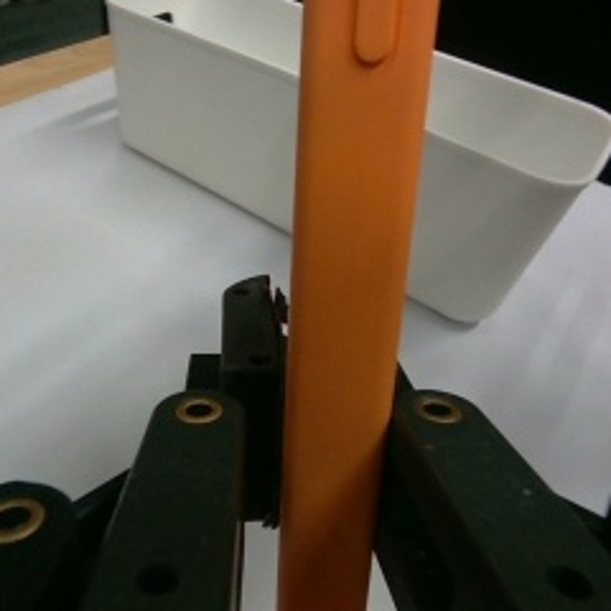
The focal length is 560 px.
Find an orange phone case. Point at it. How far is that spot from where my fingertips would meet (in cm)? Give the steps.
Where the fingertips would meet: pixel (283, 316), depth ≈ 11.2 cm
Orange phone case: pixel (367, 36), depth ≈ 5.8 cm
Ahead = object depth - fingertip depth = 5.8 - 11.2 = -5.4 cm
Right of the fingertips ≈ 0.4 cm
Down from the fingertips ≈ -3.0 cm
Straight-line distance = sqrt(ahead^2 + right^2 + down^2) = sqrt((-5.4)^2 + 0.4^2 + (-3.0)^2) = 6.2 cm
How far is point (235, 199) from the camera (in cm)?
33.9
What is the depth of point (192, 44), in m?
0.294
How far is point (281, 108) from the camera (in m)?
0.282
